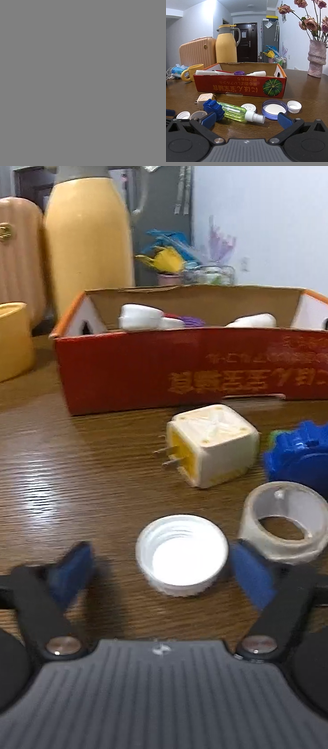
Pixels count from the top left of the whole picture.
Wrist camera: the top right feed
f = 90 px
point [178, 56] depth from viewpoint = 284.0cm
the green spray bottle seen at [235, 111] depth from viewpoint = 19.3cm
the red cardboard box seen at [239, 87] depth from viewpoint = 29.6cm
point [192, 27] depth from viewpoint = 241.5cm
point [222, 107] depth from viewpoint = 20.3cm
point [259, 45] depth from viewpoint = 432.9cm
